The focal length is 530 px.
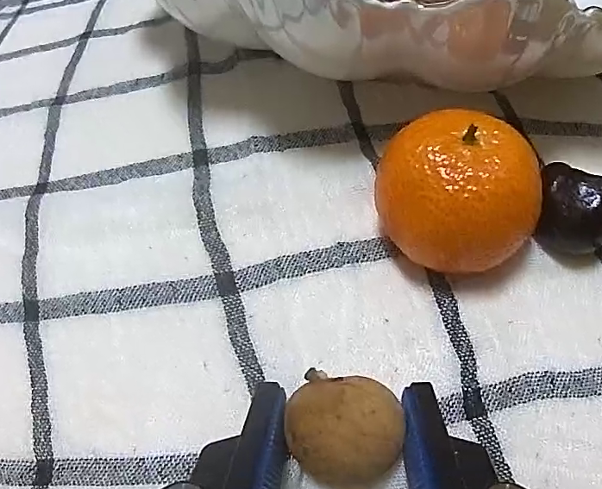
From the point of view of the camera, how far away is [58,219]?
0.17 metres

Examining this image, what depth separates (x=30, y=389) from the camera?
134 mm

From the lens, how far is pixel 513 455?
11.6 centimetres

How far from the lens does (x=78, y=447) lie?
124 millimetres

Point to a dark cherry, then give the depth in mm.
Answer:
(580,209), 139 mm

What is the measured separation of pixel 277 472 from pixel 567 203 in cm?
10.9

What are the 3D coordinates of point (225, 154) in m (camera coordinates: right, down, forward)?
(-0.027, -0.032, 0.185)

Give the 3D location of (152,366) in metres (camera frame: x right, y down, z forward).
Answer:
(-0.041, 0.033, 0.138)

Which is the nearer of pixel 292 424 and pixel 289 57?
pixel 292 424

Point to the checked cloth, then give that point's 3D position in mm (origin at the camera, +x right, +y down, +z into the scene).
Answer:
(5,230), at (-107, -6, 170)

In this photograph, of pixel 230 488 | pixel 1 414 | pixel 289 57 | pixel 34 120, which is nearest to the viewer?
pixel 230 488

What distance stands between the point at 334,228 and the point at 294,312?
3.1cm

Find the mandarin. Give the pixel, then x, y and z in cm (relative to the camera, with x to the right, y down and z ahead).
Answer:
(458, 191), at (3.9, -1.3, 12.9)

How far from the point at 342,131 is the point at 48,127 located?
0.403ft

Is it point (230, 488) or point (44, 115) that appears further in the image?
point (44, 115)

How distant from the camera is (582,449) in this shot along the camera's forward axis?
4.50 inches

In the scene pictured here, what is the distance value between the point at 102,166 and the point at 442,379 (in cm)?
13.9

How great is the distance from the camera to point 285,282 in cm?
15.2

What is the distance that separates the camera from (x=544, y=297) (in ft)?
0.47

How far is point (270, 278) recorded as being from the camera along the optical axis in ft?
0.50

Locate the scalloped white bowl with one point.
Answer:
(566, 40)
